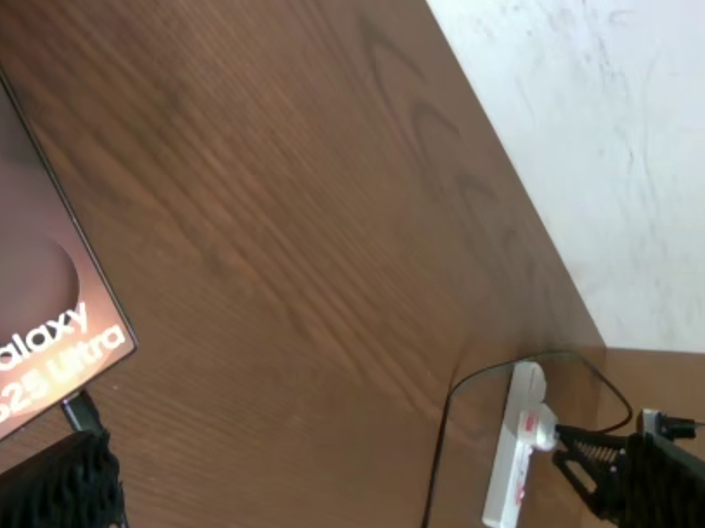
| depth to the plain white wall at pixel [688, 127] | 57.7 centimetres |
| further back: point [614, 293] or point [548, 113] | point [614, 293] |
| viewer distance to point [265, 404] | 38.2 centimetres |
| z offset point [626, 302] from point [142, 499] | 62.9 centimetres |
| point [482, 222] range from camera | 64.6 centimetres |
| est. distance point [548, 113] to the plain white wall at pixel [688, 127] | 14.6 centimetres |
